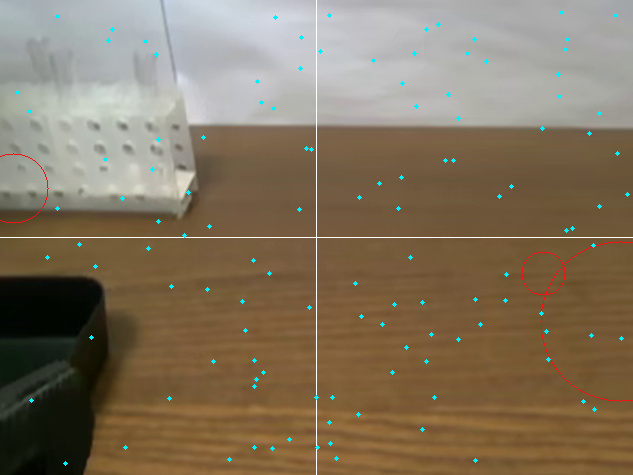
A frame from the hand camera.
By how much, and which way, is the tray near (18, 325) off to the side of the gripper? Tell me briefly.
Roughly 0.215 meters left.
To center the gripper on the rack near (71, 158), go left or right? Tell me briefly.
My answer: left.
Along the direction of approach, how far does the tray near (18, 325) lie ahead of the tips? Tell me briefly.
Close to 0.201 meters.
